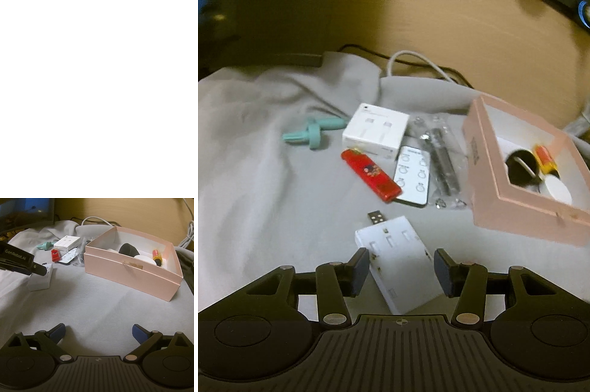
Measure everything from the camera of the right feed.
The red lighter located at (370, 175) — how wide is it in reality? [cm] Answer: 2.3 centimetres.
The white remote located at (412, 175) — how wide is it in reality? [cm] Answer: 4.0 centimetres.
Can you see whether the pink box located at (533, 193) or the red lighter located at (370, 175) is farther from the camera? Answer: The red lighter.
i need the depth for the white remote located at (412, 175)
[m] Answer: 0.252 metres.
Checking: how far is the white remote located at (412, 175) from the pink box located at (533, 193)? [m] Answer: 0.130 metres.
